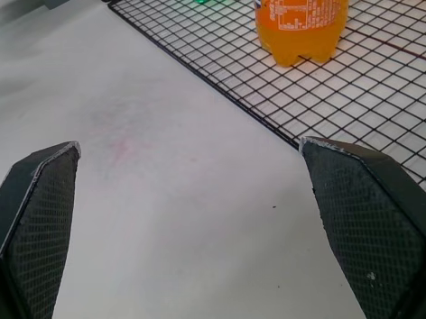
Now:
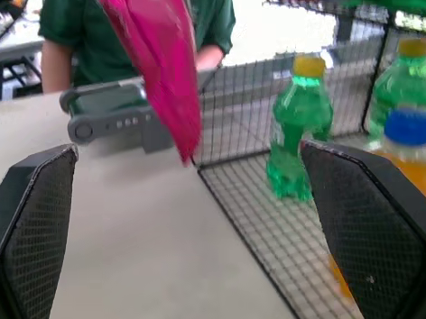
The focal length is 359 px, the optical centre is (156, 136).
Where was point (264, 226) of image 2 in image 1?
[188, 32]
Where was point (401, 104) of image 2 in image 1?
out of view
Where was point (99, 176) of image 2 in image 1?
[0, 44]
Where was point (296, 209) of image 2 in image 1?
[222, 8]
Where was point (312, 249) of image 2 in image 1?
[242, 36]
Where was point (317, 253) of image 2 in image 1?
[247, 38]
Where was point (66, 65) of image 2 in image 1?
out of view
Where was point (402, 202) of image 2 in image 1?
on the gripper
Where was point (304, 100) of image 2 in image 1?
out of view
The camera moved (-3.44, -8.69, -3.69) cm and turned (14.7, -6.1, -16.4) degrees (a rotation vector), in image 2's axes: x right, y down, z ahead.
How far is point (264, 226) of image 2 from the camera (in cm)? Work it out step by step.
In image 1: (188, 32)
Lens distortion: small
Corrected for the turn = (188, 32) rotated by (-14.7, 6.1, 16.4) degrees = (240, 143)
Shift in y = 143 - 226 = -83 px
Pixels from centre = 143 - 136 = 7 px
Depth = (focal length · move down - pixels from centre · move ahead) / shift = (359 · (-8.69) - 7 · (-3.69)) / (-83) = (-3119.71 - (-25.83)) / (-83) = -3093.88 / (-83) = 37.3 cm
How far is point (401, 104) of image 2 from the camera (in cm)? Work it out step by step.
In image 1: out of view, so can't triangulate
Estimated depth ≈ 36.8 cm
